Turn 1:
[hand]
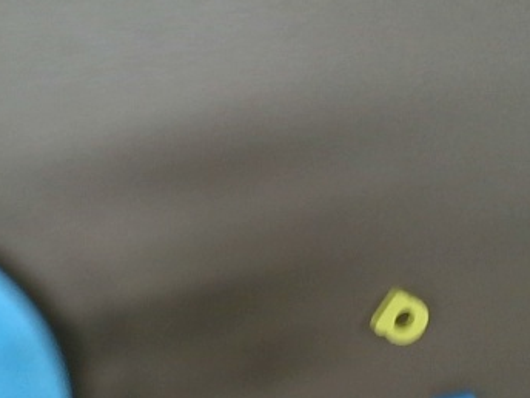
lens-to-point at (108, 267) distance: 29.3 centimeters
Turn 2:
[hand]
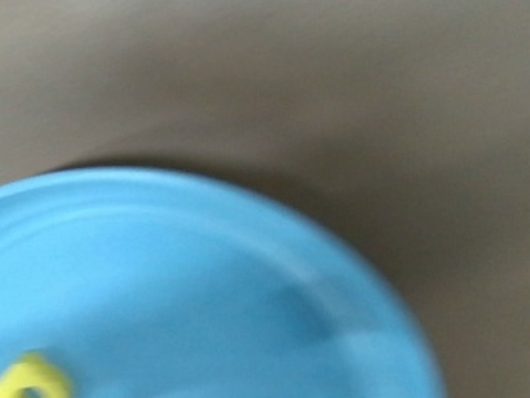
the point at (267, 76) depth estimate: 17.9 centimeters
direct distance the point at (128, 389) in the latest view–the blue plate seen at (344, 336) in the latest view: 7.6 centimeters
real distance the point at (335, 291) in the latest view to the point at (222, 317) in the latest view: 3.8 centimeters
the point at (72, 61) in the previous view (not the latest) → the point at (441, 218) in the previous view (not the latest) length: 19.6 centimeters
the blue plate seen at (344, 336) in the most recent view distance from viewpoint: 19.0 centimeters
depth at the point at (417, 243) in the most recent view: 19.5 centimeters
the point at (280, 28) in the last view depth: 17.6 centimeters
